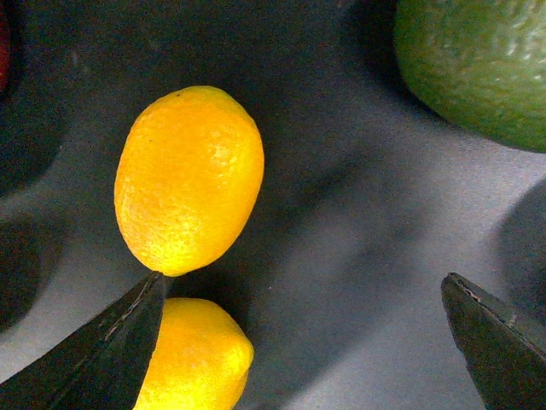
Are you pointing at the green fruit at (471, 55) closely enough that the miss is under 5 cm? Answer in JSON.
Answer:
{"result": false}
Based on this wrist cam shot, is the rounder yellow fruit at (188, 178) left of where the TCP is now? Answer in JSON.
Answer:
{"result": true}
How much more forward travel do the fingers need to be level with the rounder yellow fruit at (188, 178)? [centimetres] Answer in JSON.
Answer:
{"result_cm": 3.4}
Camera frame question: should the TCP go up or down to point at the rounder yellow fruit at (188, 178)? Answer in JSON.
Answer:
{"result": "up"}
